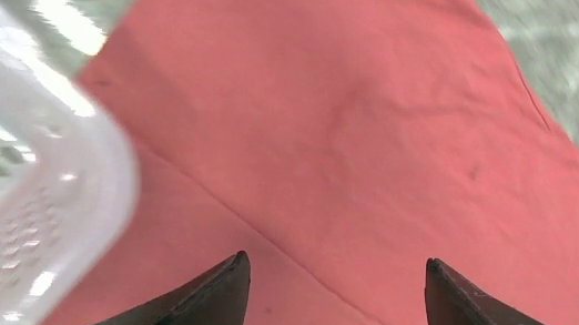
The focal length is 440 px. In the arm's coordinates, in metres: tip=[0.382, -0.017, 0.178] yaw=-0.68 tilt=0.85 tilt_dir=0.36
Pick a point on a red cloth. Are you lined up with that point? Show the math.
Red cloth: pixel (331, 117)
Where the gripper would land if lowered vertically: (223, 203)
Error right in the image ≈ 0.077 m
Error up in the image ≈ 0.059 m
Image right, in the arm's axes = (cos(yaw), sin(yaw)) = (cos(-0.68), sin(-0.68)) = (0.778, -0.629)
Image up, in the arm's axes = (-sin(yaw), cos(yaw)) = (0.629, 0.778)
Move = error right × image right + error up × image up = 0.077 × (0.778, -0.629) + 0.059 × (0.629, 0.778) = (0.097, -0.003) m
New position = tip + move = (0.382, -0.017) + (0.097, -0.003) = (0.479, -0.020) m
Distance to move = √(0.097² + (-0.003)²) = 0.097 m
Lined up (within 0.02 m)? 0.097 ≥ 0.02, so no
